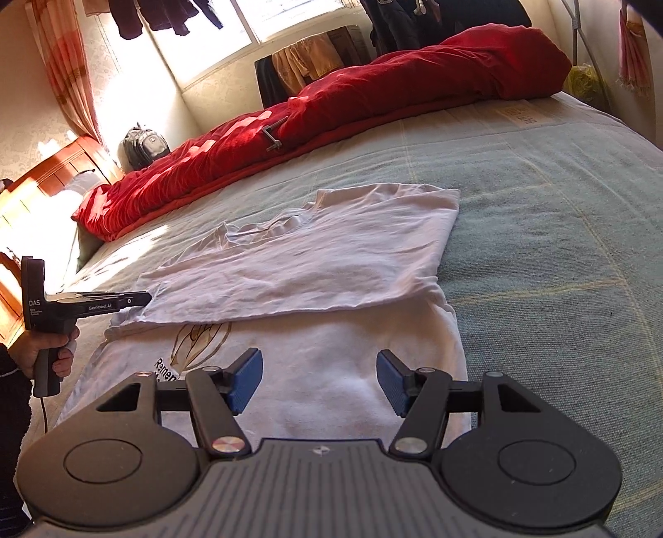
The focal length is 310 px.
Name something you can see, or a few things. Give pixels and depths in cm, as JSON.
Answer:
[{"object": "pale green blanket", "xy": [539, 215], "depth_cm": 22.8}, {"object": "white T-shirt", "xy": [315, 264], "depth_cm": 27.4}]

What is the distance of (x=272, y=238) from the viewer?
373 mm

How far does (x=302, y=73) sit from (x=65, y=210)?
4.615 ft

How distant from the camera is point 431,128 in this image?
1.623ft

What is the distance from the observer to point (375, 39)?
1366 mm

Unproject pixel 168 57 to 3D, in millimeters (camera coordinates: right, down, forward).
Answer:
(-1335, -2003, 1914)

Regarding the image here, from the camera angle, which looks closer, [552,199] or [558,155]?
[552,199]

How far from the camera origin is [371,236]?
11.06 inches

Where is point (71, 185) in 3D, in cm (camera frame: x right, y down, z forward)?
(-121.5, -48.5, 108.4)

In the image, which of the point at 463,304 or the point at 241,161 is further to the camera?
the point at 241,161

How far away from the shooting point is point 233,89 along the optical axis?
82.18 inches

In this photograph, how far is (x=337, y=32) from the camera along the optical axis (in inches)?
50.44

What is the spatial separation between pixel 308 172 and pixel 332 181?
4.15 inches

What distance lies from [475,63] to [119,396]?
29.58 inches

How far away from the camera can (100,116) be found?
1289 mm

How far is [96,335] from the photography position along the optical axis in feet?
1.385

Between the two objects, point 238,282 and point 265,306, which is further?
point 238,282

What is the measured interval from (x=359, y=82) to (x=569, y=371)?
66.8cm
